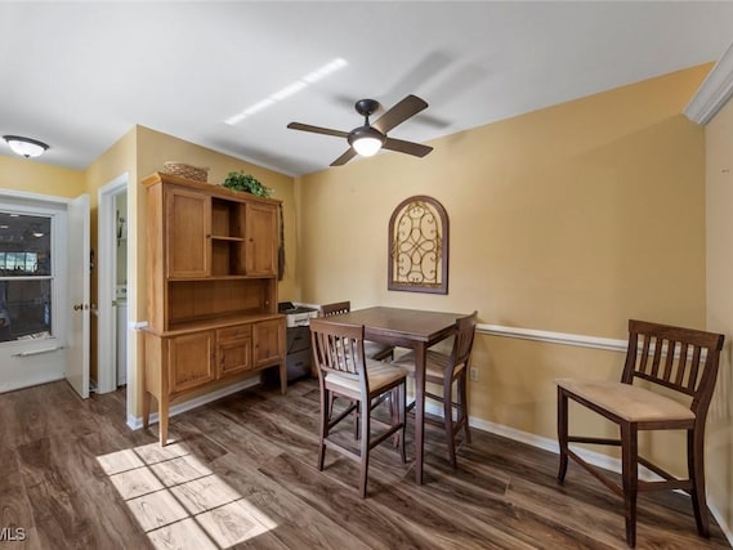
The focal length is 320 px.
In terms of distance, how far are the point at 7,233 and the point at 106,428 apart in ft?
8.06

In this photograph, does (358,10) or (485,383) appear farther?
(485,383)

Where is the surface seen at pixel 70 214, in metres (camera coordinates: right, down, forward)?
(-3.26, -0.66, 3.27)

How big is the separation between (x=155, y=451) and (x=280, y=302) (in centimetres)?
203

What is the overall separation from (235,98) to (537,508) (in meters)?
3.23

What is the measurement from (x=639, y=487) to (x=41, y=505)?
3.14 metres

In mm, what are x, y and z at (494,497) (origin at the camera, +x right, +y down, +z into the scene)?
(738, 1305, 1895)

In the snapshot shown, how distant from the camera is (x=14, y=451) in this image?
6.91 ft

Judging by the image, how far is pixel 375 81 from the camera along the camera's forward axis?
205 cm

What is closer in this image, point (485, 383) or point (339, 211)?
point (485, 383)

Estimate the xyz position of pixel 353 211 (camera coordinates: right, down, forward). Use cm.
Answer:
(-16, -70, 353)

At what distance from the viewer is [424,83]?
82.3 inches

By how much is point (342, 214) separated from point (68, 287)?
3.23 metres

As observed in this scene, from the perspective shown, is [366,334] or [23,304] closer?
[366,334]

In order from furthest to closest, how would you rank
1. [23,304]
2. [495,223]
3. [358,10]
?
[23,304]
[495,223]
[358,10]

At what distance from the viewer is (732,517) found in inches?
65.5

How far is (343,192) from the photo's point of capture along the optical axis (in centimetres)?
362

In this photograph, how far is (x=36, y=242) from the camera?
3.32 m

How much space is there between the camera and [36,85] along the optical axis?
6.39ft

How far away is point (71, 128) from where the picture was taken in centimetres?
251

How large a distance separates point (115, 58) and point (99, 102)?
2.12 feet

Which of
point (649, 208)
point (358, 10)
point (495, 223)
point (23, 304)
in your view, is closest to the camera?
point (358, 10)

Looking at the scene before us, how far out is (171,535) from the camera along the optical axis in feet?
5.02
